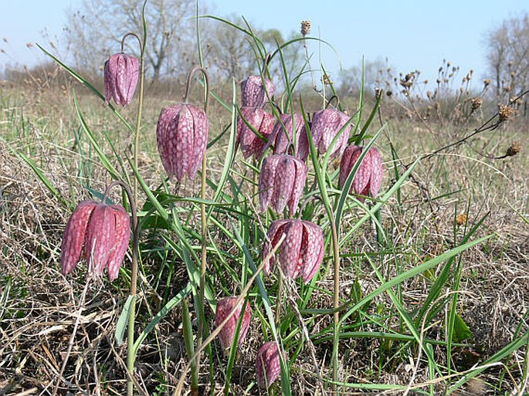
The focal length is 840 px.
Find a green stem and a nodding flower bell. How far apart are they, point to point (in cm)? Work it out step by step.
Green stem: at (202, 220), depth ≈ 43.6 cm
Nodding flower bell: at (183, 136), depth ≈ 43.0 cm
Offset in the image plane ≈ 4.4 cm
Depth offset = 43.6 - 43.0 = 0.6 cm
Distance = sqrt(offset in the image plane^2 + depth offset^2) = sqrt(4.4^2 + 0.6^2) = 4.4 cm
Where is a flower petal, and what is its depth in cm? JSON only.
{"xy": [75, 235], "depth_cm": 40.5}
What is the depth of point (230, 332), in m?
0.46
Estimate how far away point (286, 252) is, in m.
0.42
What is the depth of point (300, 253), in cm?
43.1
